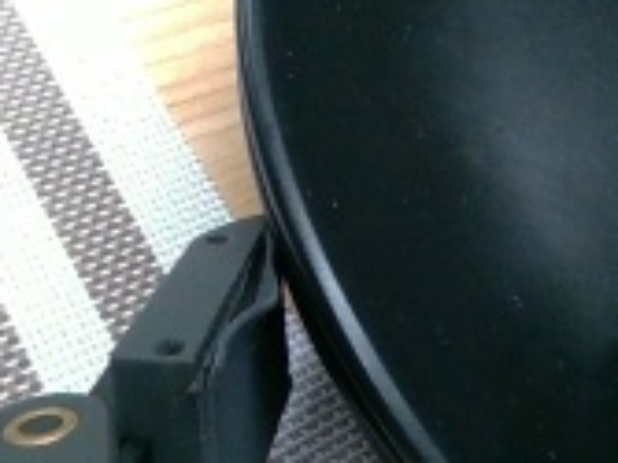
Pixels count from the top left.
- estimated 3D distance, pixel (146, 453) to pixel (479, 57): 7.5 centimeters
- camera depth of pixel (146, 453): 6.9 centimeters
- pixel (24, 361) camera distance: 12.0 centimeters
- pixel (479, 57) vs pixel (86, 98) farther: pixel (86, 98)
